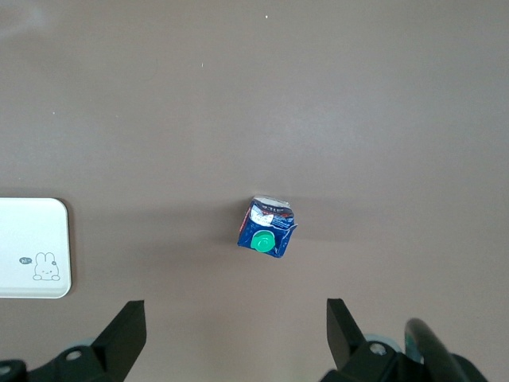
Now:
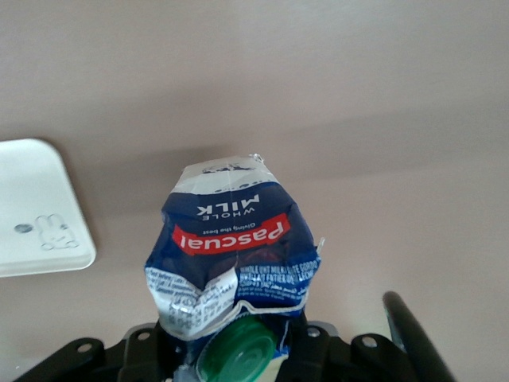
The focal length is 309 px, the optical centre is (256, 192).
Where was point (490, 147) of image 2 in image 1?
[356, 240]
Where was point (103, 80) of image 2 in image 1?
[107, 169]
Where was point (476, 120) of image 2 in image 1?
[343, 220]
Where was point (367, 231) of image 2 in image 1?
[273, 296]
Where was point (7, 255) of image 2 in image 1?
[5, 281]
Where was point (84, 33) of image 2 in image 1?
[103, 142]
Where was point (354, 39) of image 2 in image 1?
[260, 162]
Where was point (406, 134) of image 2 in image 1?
[297, 224]
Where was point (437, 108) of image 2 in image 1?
[316, 209]
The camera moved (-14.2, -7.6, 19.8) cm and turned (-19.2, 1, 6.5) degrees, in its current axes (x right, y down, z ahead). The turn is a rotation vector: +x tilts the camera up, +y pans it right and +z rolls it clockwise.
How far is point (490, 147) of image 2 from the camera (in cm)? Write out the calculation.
In image 1: (356, 240)
Lens distortion: small
Without the rotation = (356, 240) rotated by (19.2, -1, -6.5) degrees = (350, 124)
Parallax in x = 350 - 490 = -140 px
Pixels from centre = 350 - 256 = 94 px
Depth = (focal length * move right - pixels from centre * move ahead) / parallax = (309 * (-14.2) - 94 * 19.8) / (-140) = (-4387.8 - 1861.2) / (-140) = -6249 / (-140) = 44.6 cm
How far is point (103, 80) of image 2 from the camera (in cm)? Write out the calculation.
In image 1: (107, 169)
Lens distortion: small
Without the rotation = (107, 169) rotated by (19.2, -1, -6.5) degrees = (80, 77)
Parallax in x = 80 - 103 = -23 px
Pixels from centre = 80 - 256 = -176 px
Depth = (focal length * move right - pixels from centre * move ahead) / parallax = (309 * (-14.2) - (-176) * 19.8) / (-23) = (-4387.8 - (-3484.8)) / (-23) = -903 / (-23) = 39.3 cm
